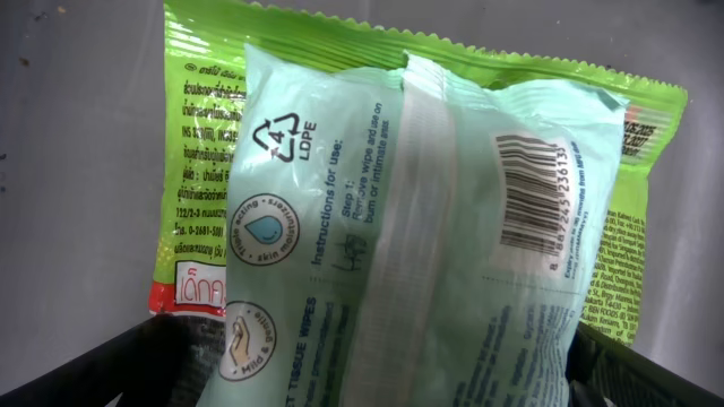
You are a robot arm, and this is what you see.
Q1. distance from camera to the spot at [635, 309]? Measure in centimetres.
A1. 10.0

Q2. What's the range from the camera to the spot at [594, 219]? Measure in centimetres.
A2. 7.2

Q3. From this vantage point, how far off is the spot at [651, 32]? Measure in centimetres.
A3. 11.1

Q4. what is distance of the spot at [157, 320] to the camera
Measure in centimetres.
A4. 8.8

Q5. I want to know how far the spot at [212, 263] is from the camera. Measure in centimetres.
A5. 8.7

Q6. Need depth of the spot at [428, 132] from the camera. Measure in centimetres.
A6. 7.0

